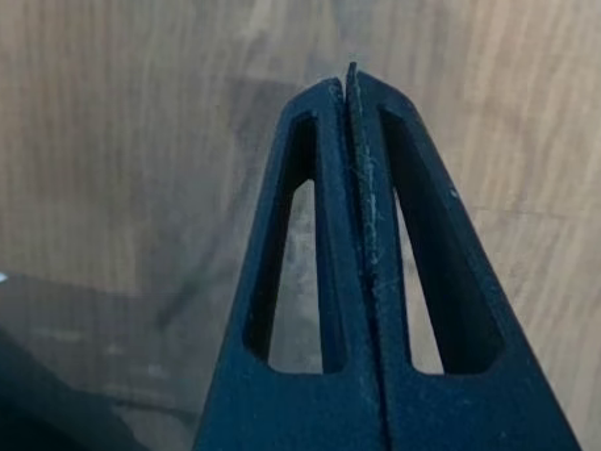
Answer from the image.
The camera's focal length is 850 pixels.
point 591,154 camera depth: 17.5in
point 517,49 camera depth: 16.5in
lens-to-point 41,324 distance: 21.9in
